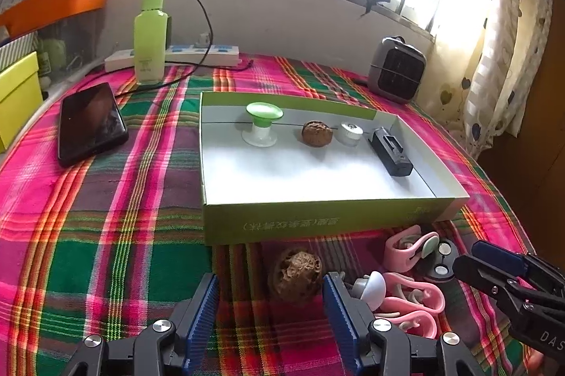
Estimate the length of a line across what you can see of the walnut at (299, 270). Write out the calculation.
Actual size ≈ 2.7 cm
Opposite edges: (285, 300), (309, 253)
Size in the image = √((309 − 285)² + (300 − 253)²) = 53 px
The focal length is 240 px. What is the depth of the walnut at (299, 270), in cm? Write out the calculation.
Depth = focal length × actual size / size in the image = 240 × 2.7 / 53 = 12.2 cm
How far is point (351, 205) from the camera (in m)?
0.138
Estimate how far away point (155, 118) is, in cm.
22.2
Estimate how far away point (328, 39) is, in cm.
50.9
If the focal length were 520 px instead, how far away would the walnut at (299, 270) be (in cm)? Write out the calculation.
Depth = focal length × actual size / size in the image = 520 × 2.7 / 53 = 26.5 cm
